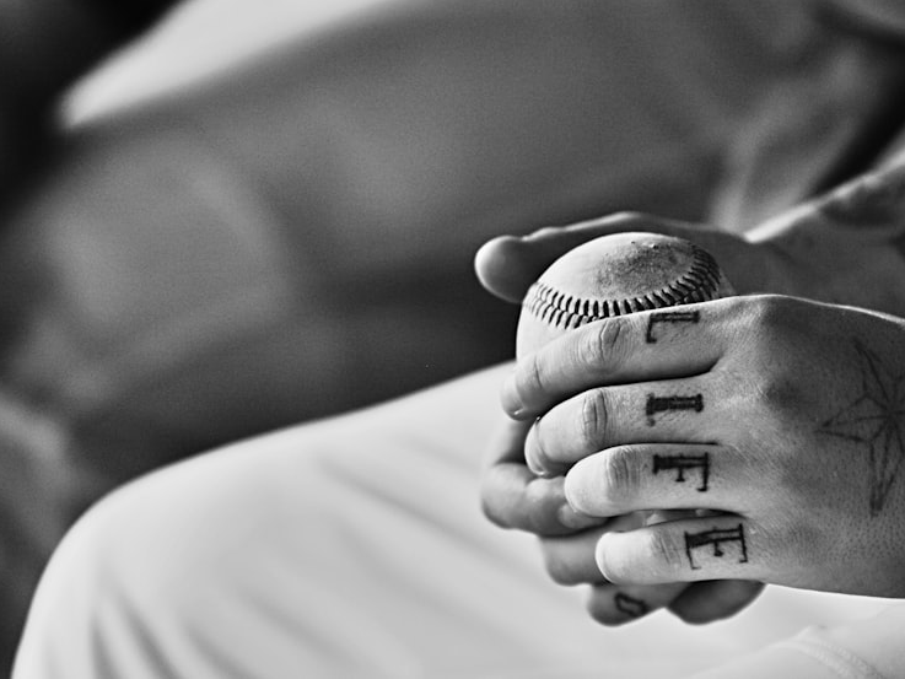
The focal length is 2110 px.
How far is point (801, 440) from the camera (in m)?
0.657
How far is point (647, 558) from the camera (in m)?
0.677
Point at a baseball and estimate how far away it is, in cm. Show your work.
Location: (617, 284)
Edge pixels: (521, 311), (715, 259)
Apparent size = sqrt((715 - 521)^2 + (311 - 259)^2) = 201 px
Real size ≈ 7.1 cm
Distance = focal length * real size / apparent size = 2110 * 7.1 / 201 = 74.5 cm
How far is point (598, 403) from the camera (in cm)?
67.7
